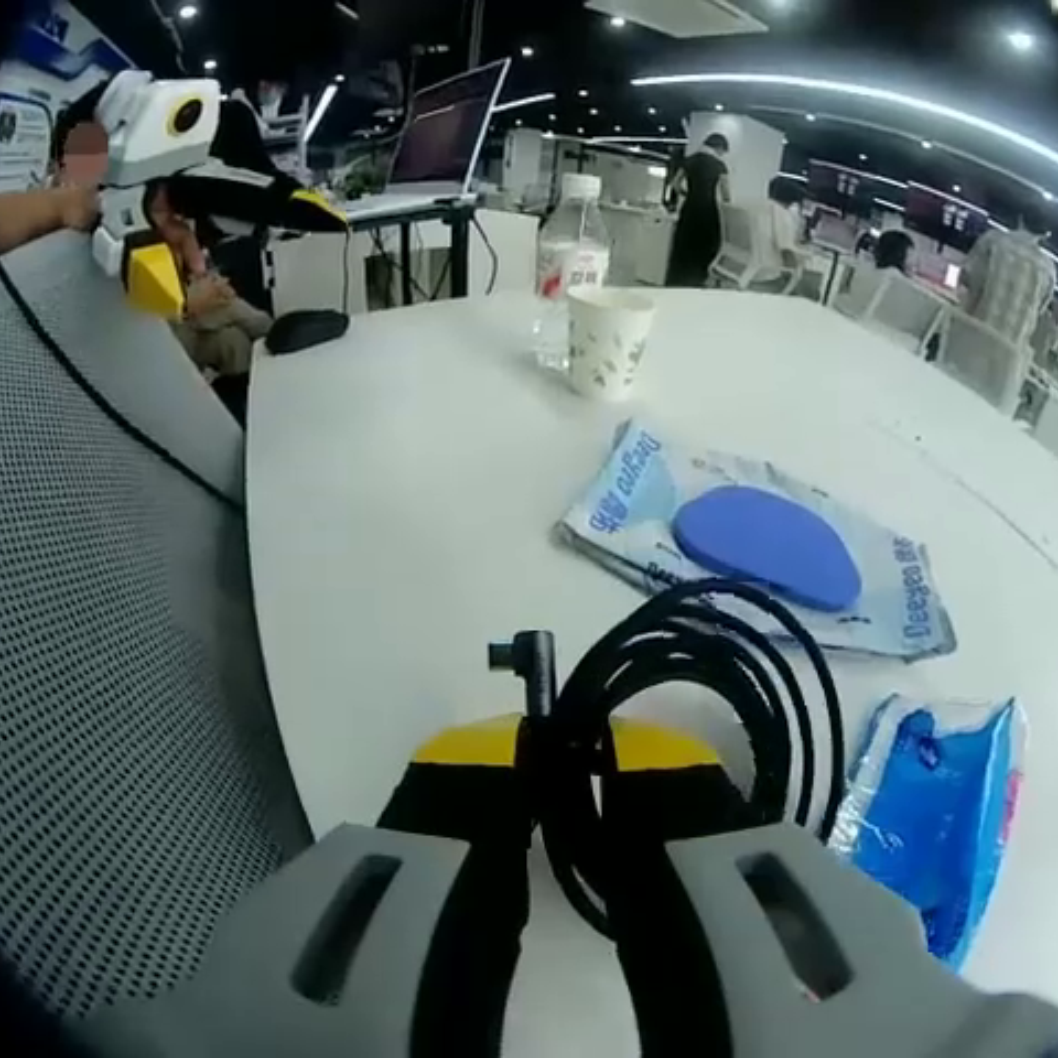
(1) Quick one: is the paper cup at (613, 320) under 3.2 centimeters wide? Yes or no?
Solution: No.
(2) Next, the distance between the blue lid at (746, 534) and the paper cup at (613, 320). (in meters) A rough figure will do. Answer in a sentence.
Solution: The 3D distance between the blue lid at (746, 534) and the paper cup at (613, 320) comes to 0.18 meters.
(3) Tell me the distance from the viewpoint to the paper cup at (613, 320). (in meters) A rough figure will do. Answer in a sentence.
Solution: Along the camera's viewing axis, the paper cup at (613, 320) is 0.32 meters out.
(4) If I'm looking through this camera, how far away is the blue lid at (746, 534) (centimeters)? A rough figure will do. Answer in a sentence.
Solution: The blue lid at (746, 534) appears at a camera distance of 24 centimeters.
